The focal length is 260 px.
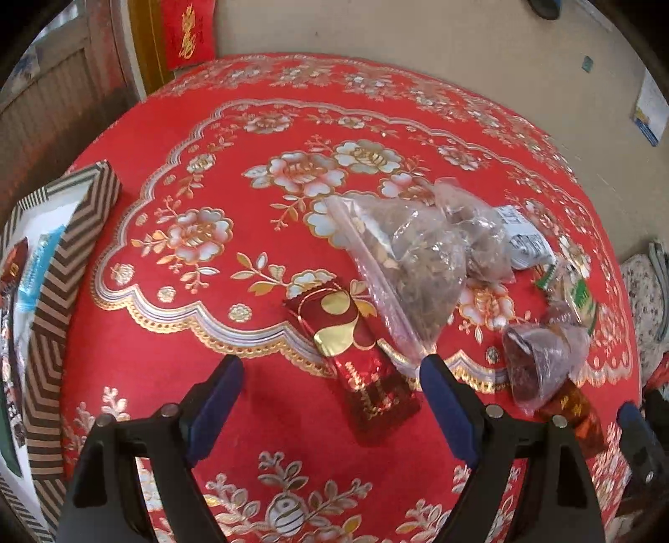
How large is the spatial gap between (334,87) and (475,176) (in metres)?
0.225

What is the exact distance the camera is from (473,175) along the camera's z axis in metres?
0.211

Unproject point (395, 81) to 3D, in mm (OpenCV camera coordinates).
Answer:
(110, -349, 320)

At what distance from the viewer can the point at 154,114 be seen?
0.771ft

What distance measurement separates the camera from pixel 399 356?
0.130 meters

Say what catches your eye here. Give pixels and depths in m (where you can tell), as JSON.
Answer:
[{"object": "red floral tablecloth", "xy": [259, 401], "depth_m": 0.113}, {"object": "striped box", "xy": [62, 267]}, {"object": "clear bag", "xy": [413, 262]}, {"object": "red flowered counter", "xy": [208, 138], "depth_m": 0.201}]

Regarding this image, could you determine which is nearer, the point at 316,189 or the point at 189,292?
the point at 189,292

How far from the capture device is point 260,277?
5.58 inches

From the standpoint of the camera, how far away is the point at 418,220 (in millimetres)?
127

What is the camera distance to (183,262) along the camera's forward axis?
14.1 centimetres

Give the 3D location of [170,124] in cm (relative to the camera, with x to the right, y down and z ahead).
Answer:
(-19.3, -19.7, 21.8)

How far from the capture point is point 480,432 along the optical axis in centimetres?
6.0

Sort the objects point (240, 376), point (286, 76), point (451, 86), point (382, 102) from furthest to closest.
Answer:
1. point (451, 86)
2. point (286, 76)
3. point (382, 102)
4. point (240, 376)

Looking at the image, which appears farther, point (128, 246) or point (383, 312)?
point (128, 246)

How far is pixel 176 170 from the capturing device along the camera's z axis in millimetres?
178

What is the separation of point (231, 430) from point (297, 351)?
0.053 meters

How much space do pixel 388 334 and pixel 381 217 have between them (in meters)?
0.062

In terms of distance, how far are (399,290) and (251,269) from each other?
0.083 m
